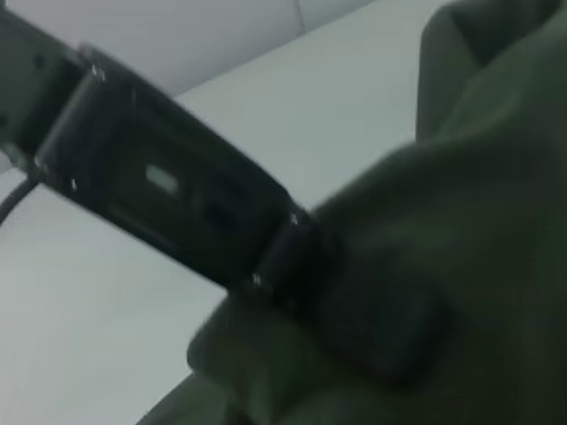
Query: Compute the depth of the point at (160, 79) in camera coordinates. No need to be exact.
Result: 1047 millimeters
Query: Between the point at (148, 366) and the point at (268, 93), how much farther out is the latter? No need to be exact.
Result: 409 millimeters
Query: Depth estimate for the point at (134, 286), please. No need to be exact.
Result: 654 millimeters
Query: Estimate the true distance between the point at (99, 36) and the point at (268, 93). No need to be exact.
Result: 155 millimeters
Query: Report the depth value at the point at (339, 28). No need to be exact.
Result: 1102 millimeters
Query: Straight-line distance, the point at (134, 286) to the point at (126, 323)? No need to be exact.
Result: 49 millimeters
